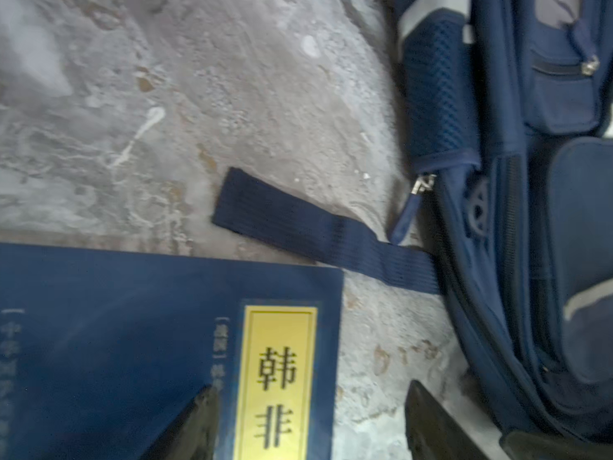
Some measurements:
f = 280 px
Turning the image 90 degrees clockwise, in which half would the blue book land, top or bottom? top
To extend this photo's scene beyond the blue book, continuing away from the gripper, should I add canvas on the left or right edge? left
